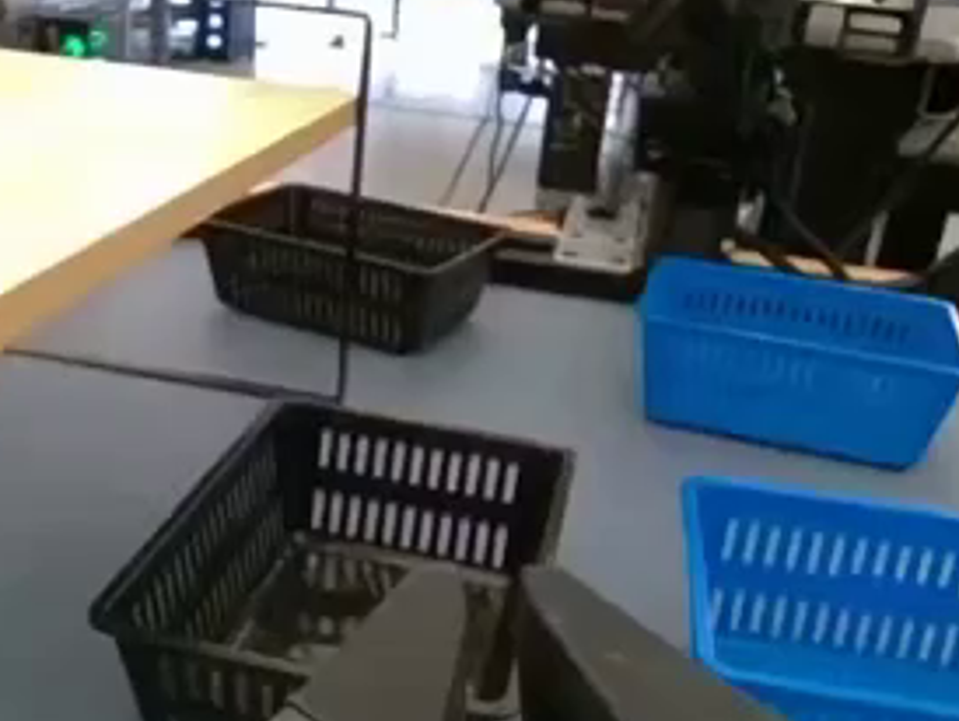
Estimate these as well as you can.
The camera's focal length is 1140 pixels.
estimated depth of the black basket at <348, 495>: 42cm
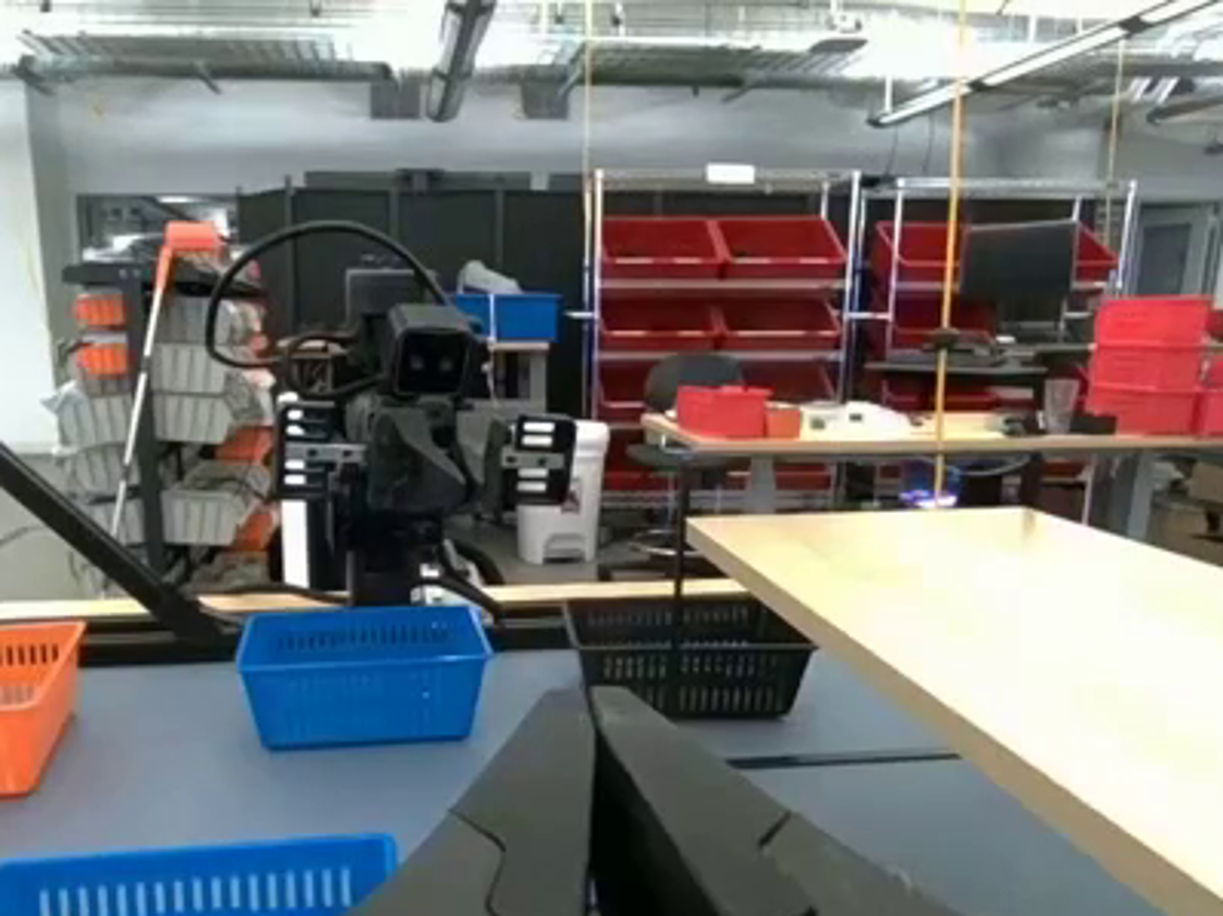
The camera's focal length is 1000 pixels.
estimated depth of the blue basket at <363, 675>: 57cm
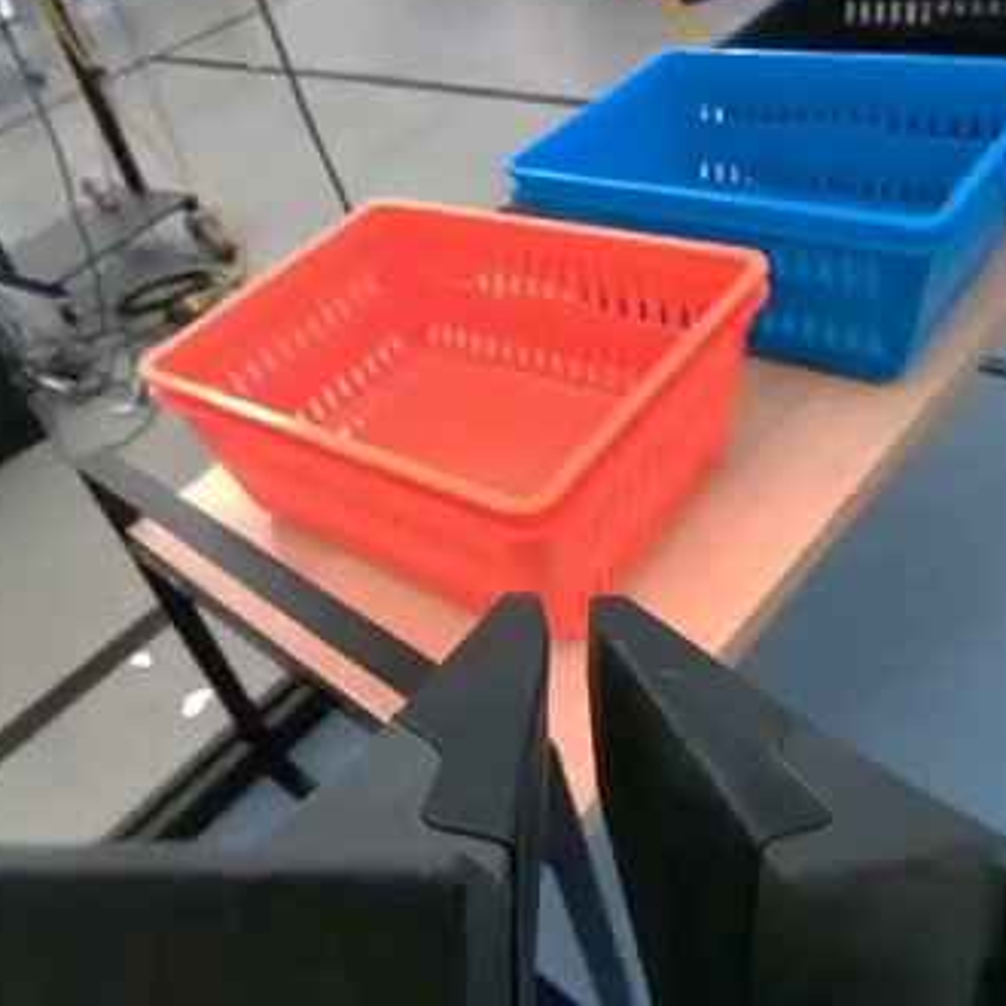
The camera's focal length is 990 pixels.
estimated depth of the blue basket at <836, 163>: 37cm
